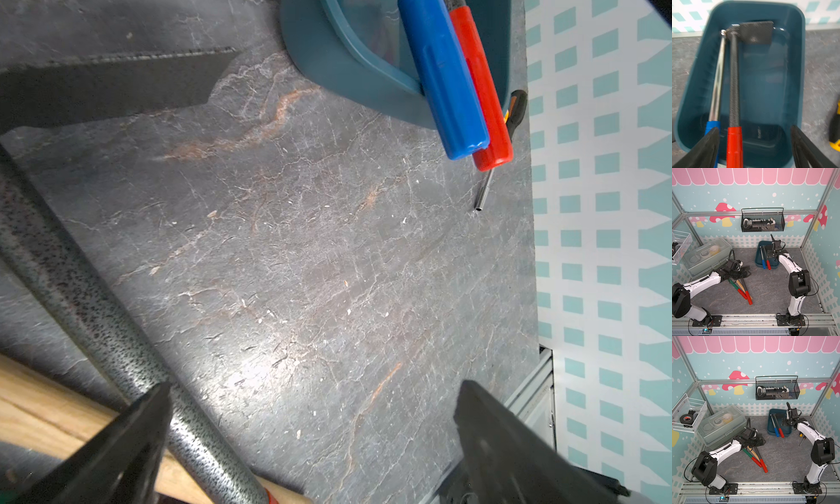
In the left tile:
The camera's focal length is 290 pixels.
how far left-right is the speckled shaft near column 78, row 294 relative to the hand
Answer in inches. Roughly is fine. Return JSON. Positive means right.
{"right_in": -4}
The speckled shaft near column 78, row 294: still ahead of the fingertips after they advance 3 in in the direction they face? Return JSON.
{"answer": false}
